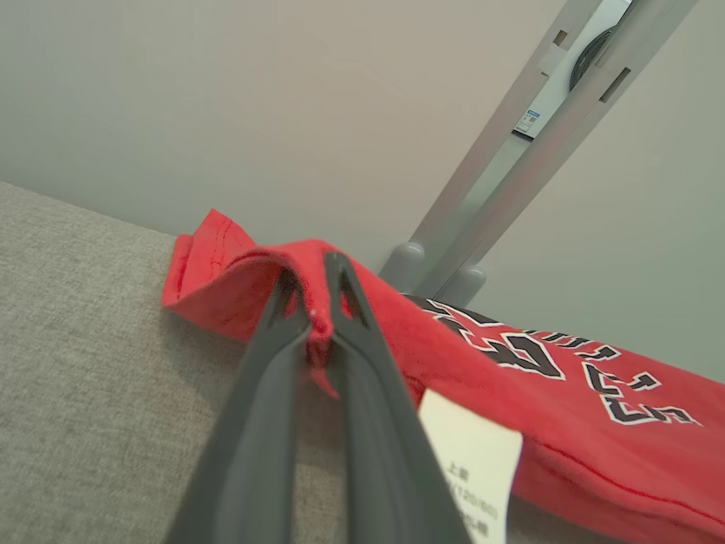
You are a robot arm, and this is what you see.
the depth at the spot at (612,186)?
48.6 centimeters

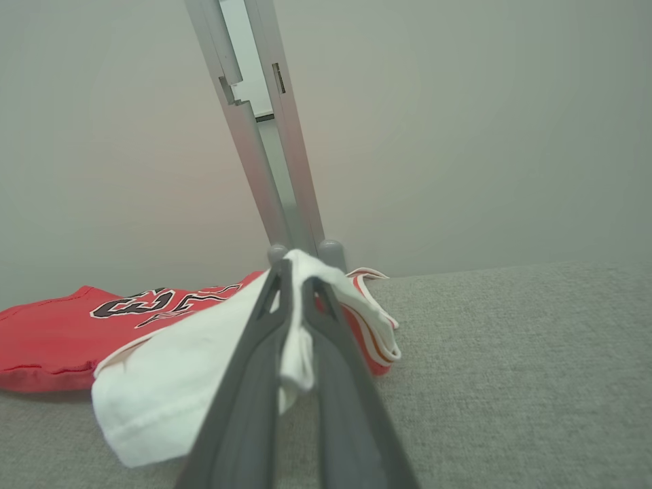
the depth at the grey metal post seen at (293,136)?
45.3 centimeters

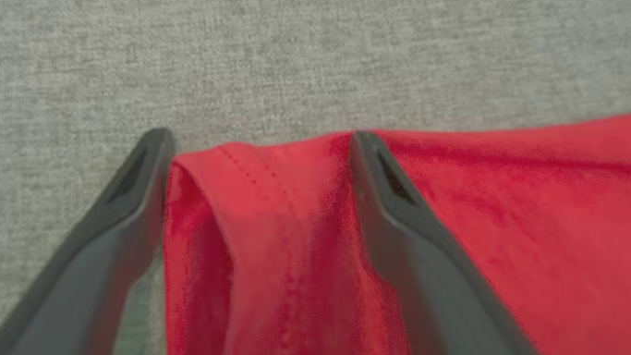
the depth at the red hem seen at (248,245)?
8.8 centimeters

